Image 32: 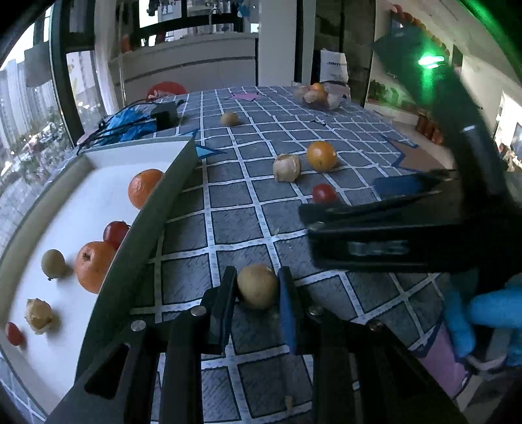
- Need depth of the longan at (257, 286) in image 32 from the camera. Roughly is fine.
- 102 mm.
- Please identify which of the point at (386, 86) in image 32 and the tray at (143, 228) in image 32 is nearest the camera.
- The tray at (143, 228) in image 32.
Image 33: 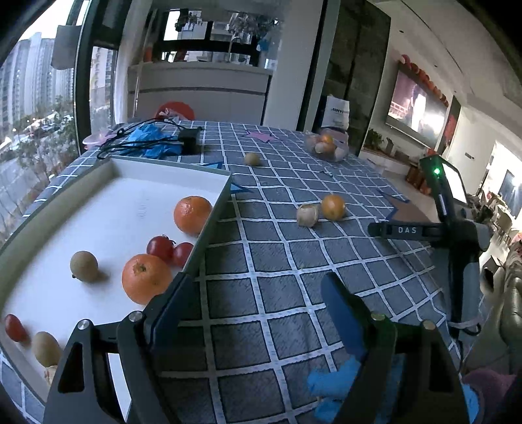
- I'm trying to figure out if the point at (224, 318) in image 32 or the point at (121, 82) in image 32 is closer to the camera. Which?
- The point at (224, 318) in image 32.
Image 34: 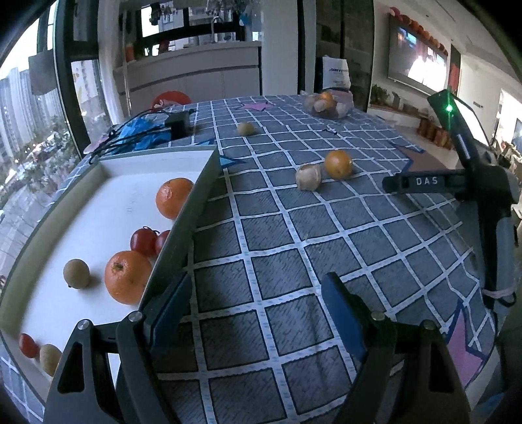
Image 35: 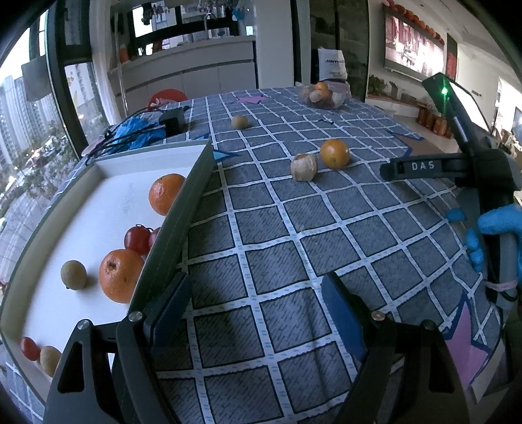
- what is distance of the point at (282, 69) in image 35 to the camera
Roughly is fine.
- 1208 mm.
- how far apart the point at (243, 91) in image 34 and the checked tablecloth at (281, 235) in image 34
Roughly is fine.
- 1592 mm.
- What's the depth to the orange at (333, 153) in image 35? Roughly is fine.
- 195 mm.
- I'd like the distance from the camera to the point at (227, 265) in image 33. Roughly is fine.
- 173 mm.
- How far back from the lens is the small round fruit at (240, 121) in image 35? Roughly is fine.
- 296 mm.
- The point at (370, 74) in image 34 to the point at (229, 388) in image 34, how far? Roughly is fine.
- 2641 mm.
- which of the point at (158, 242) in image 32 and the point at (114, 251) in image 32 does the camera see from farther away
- The point at (158, 242) in image 32.
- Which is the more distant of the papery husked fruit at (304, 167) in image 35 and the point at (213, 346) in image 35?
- The papery husked fruit at (304, 167) in image 35.
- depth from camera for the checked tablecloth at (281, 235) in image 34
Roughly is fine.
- 163 mm.
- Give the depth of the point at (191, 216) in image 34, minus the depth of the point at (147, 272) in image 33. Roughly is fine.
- 39 mm.
